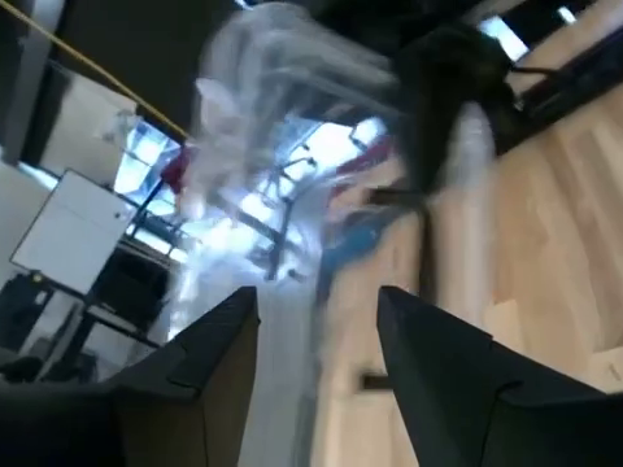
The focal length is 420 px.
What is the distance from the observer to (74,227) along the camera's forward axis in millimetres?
4573

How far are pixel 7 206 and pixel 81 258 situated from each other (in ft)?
3.11

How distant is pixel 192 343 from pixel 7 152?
5604 mm

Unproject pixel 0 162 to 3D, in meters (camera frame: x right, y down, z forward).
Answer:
(-3.468, -0.791, 4.381)

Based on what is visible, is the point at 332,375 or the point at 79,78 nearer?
the point at 332,375

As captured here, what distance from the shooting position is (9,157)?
14.641ft

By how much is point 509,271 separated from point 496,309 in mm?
47

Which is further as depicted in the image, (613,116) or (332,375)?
(332,375)

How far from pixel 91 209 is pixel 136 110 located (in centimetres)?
134.5

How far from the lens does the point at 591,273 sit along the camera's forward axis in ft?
1.39

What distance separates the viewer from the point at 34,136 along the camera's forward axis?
4480mm

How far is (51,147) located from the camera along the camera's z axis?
4.57m

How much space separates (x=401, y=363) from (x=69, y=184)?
5459 mm

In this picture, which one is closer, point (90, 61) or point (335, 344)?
point (335, 344)

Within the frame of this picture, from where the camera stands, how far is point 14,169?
4457 millimetres

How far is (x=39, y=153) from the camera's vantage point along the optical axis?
461.4 centimetres

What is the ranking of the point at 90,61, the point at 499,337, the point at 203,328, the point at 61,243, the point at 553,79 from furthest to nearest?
the point at 61,243 > the point at 90,61 > the point at 553,79 > the point at 499,337 > the point at 203,328

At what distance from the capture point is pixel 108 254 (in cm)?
468.9

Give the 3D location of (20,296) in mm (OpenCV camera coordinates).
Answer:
(-2246, 486, 3031)

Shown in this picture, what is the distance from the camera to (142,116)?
4.34 m

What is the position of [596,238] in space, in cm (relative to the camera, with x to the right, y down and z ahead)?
(28.3, 0.5, 44.0)

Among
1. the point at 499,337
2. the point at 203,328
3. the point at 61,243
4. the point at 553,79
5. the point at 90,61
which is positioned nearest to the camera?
the point at 203,328

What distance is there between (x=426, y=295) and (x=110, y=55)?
4126 millimetres
